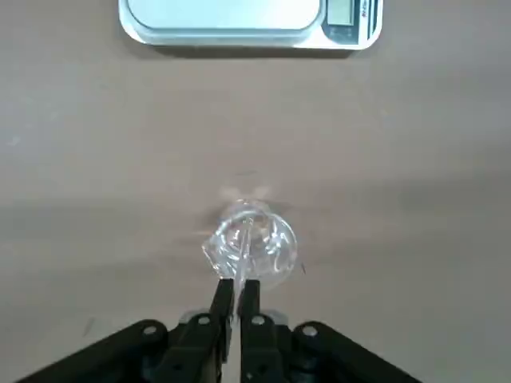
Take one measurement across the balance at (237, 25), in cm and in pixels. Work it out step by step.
Real size ≈ 20.1 cm
Endpoints: (122, 25), (381, 25)
Size in pixels = 381 - 122 = 259 px
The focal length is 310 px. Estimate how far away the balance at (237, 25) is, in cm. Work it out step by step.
Distance = focal length · real size / size in pixels = 310 · 20.1 / 259 = 24.1 cm
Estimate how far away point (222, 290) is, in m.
0.137
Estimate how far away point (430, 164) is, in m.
0.292
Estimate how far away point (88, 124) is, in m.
0.257
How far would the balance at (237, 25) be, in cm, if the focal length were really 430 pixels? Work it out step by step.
Distance = focal length · real size / size in pixels = 430 · 20.1 / 259 = 33.4 cm
